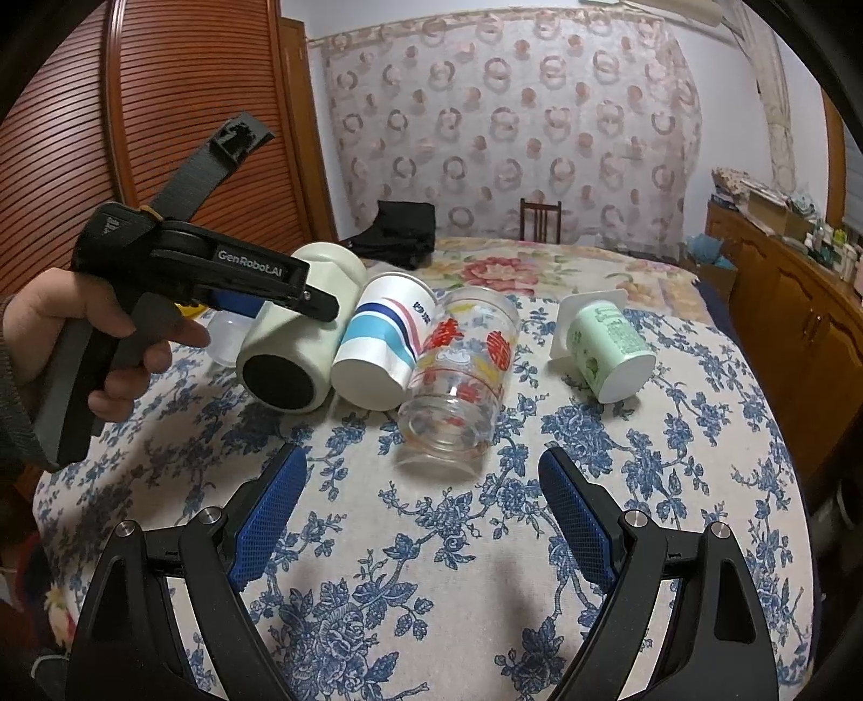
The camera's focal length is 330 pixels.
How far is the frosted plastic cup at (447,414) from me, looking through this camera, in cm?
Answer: 16.5 centimeters
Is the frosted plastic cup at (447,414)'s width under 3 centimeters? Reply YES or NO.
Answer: NO
